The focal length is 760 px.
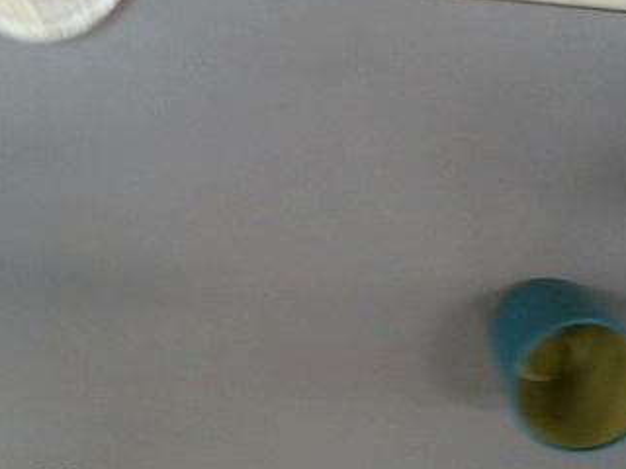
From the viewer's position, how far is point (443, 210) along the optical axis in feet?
1.658

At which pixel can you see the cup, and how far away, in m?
(576, 368), 0.487 m

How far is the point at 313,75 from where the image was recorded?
0.495 metres

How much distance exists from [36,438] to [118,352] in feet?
0.314

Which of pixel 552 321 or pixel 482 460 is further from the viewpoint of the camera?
pixel 482 460

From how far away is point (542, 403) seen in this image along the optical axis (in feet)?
1.544

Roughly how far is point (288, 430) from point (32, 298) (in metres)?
0.205

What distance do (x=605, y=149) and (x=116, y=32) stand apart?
32.9 centimetres

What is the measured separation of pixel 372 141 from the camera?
50.0 cm

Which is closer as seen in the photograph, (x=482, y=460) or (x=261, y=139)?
(x=261, y=139)

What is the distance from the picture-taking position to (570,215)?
49.8cm

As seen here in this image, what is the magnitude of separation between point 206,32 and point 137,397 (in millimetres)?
262

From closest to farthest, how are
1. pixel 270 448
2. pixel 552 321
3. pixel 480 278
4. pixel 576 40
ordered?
1. pixel 552 321
2. pixel 576 40
3. pixel 480 278
4. pixel 270 448

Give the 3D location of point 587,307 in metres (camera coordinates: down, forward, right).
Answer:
(0.045, 0.458, 0.169)

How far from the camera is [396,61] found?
0.488 metres

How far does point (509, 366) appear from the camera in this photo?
0.439m

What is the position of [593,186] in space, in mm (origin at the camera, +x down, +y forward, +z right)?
(-32, 493, 186)

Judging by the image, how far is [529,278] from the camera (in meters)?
0.510
